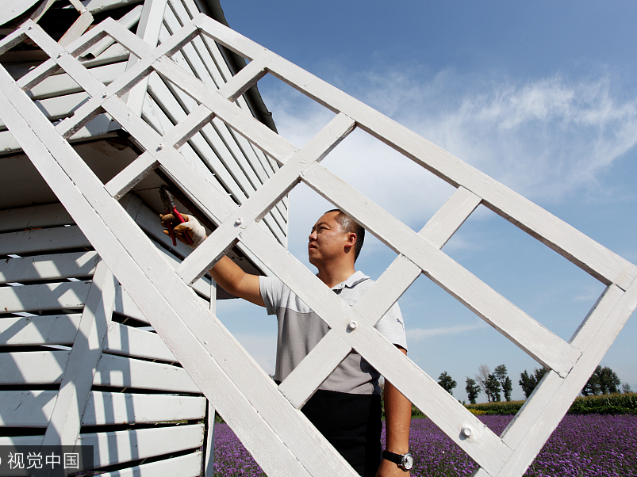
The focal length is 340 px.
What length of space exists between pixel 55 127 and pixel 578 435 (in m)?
8.21

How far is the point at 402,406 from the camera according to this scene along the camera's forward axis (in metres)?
1.25

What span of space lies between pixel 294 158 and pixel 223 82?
9.73 feet

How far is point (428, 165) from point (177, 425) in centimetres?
258

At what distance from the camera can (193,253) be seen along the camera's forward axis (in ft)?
3.50

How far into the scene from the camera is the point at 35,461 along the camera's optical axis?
68.3 inches

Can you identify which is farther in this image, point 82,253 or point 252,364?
point 82,253

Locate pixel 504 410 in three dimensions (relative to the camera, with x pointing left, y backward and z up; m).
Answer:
(-11.40, -20.53, -10.48)

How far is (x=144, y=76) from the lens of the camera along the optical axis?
165 centimetres

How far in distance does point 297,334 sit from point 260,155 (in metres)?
3.41

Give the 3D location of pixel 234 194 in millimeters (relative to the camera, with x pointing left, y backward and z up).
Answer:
(781, -3228, 411)

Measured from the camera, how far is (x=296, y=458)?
828 mm

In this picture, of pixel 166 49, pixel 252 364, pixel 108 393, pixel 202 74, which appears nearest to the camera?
pixel 252 364

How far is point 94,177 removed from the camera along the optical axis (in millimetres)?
1415

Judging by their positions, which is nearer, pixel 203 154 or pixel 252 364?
pixel 252 364

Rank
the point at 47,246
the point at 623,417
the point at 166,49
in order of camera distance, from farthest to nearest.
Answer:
the point at 623,417
the point at 47,246
the point at 166,49

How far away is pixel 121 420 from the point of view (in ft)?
6.71

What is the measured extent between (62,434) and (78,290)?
0.80m

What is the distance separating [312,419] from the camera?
136 cm

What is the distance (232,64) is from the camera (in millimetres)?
4005

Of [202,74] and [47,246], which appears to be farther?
[202,74]

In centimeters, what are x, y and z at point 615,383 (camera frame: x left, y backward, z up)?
(-5033, -5641, -2454)

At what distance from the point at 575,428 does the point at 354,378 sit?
8316 millimetres
